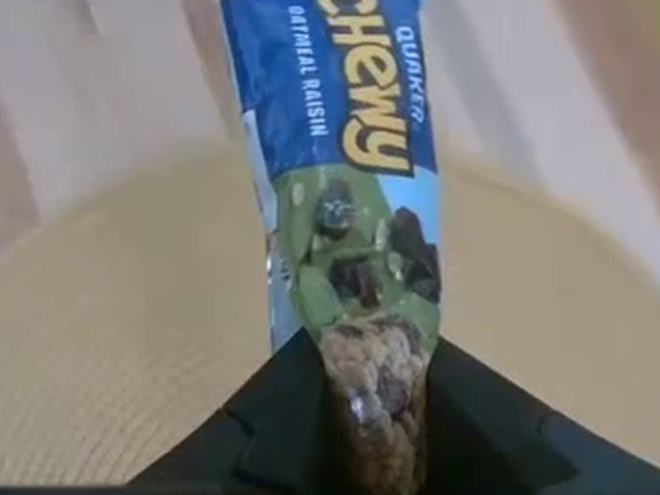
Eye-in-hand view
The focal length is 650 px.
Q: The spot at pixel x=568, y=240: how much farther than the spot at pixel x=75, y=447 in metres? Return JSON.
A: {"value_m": 0.038}
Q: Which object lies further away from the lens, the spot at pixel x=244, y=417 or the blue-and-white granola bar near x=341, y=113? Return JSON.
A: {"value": "blue-and-white granola bar near x=341, y=113"}
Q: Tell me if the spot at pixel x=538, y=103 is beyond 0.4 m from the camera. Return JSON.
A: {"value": false}
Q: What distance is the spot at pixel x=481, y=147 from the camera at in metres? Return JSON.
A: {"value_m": 0.304}
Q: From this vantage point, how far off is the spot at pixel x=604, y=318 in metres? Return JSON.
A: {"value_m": 0.284}
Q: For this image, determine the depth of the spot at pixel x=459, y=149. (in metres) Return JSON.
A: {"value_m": 0.303}
